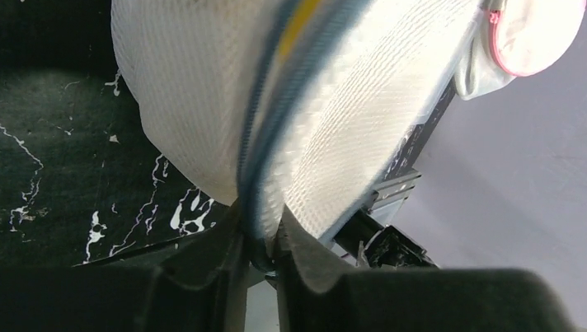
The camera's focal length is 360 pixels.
The camera sees the point at (x=524, y=44) at a depth of 42 cm.
Straight-line distance, the point at (x=90, y=142) to the point at (x=336, y=33): 16 cm.
The point at (x=532, y=250) and the point at (x=90, y=142) differ in depth, and the closer of them is the point at (x=90, y=142).
The depth at the point at (x=469, y=254) is 70 cm.
From the camera's viewpoint, the closer of the point at (x=336, y=33) and the point at (x=61, y=56) is the point at (x=336, y=33).
